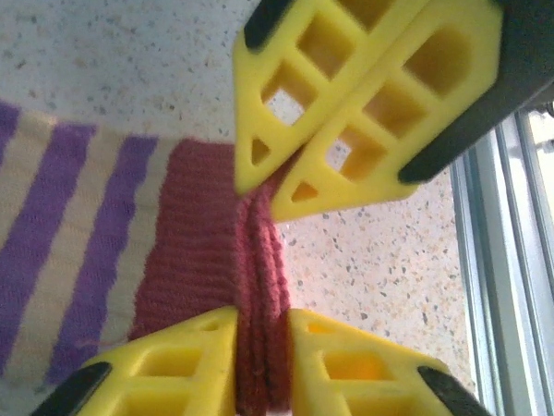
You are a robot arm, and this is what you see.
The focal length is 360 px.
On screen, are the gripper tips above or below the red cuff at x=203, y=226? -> In the photo, the gripper tips are below the red cuff at x=203, y=226.
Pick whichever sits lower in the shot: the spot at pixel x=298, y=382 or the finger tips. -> In the shot, the spot at pixel x=298, y=382 appears lower than the finger tips.
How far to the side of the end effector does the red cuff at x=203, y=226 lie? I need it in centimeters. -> Roughly 1.8 centimeters left for the red cuff at x=203, y=226.
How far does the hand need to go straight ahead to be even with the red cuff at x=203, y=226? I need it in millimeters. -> 25 millimeters forward.
